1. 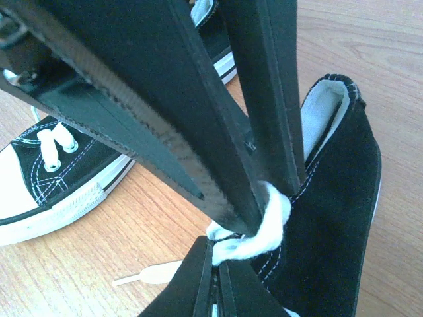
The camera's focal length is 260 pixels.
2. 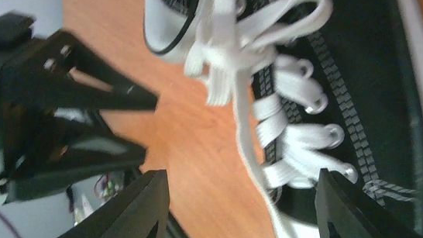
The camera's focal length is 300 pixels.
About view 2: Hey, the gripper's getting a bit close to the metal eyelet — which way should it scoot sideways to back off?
left
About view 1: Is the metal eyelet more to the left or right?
left
